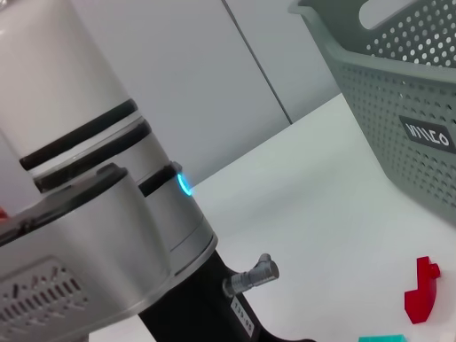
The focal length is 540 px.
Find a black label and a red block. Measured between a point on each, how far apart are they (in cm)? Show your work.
Black label: at (430, 135), depth ≈ 35.1 cm
Red block: at (419, 300), depth ≈ 36.4 cm
Difference across the image ≈ 11.2 cm
Depth difference = 36.4 - 35.1 = 1.3 cm
Total distance = √(difference across the image² + depth difference²) = √(11.2² + 1.3²) = 11.3 cm
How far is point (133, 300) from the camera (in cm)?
22.4
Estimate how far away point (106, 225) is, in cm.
21.7
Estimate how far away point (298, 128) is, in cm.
74.7
